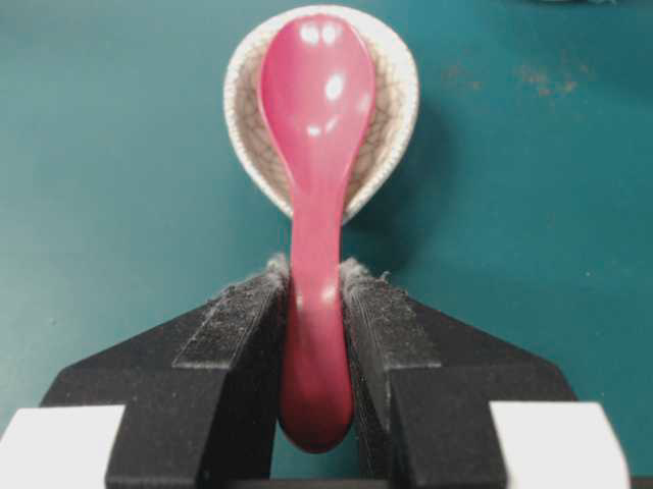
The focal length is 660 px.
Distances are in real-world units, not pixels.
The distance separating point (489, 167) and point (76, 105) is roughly 163 mm.
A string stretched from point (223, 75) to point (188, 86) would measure 15 mm.
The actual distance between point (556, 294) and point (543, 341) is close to 18 mm.
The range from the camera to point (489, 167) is 239 mm.
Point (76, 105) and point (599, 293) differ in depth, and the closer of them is point (599, 293).
